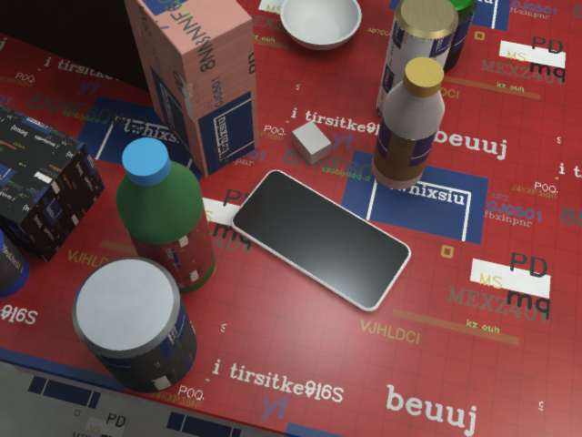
camera to the bottle at (409,125) distance pls
(Unit: metres) Number only. Answer: 0.534
Less than 0.8 m from the camera: is that where the box at (200,75) is? (Y/N) Answer: Y
Which has the lower depth value, the bowl at (320,22) or the spot at (265,362)? Answer: spot at (265,362)
Which would the camera see as farther away: the spot at (155,411) or the spot at (446,141)? Answer: spot at (155,411)
Can you see whether the spot at (127,151) or the phone at (322,240) is farther from the camera? Answer: phone at (322,240)
Next: the spot at (45,237) or the spot at (122,186), which is closer to the camera? Answer: spot at (122,186)
What depth would a depth sensor at the camera report for the spot at (190,284)? (Unit: metres) Number only. Answer: 0.555
